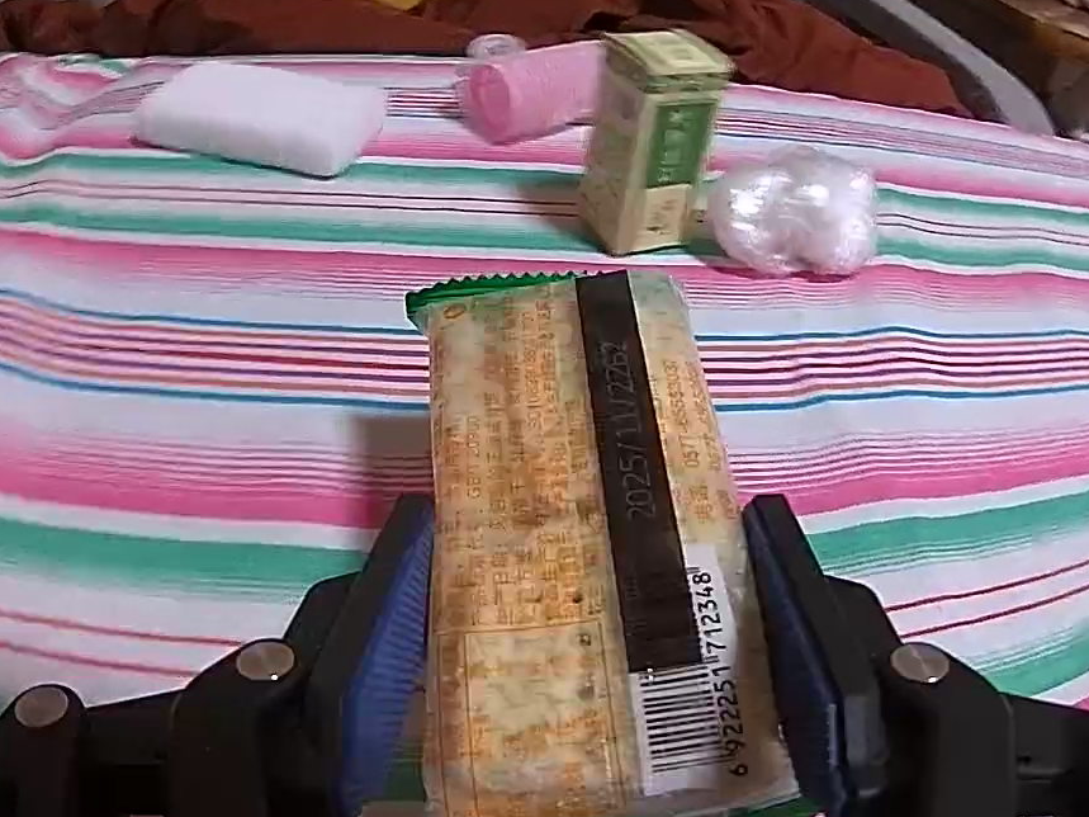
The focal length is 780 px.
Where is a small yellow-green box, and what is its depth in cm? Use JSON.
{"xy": [666, 79], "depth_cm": 23.0}
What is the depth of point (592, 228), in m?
0.28
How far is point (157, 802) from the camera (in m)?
0.06
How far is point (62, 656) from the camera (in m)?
0.12
